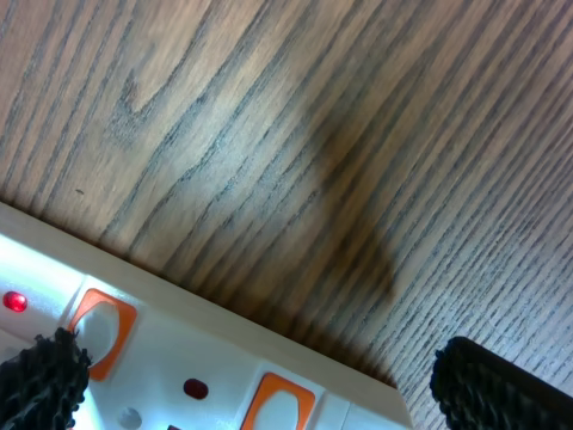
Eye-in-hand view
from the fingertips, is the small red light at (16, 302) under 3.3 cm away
No.
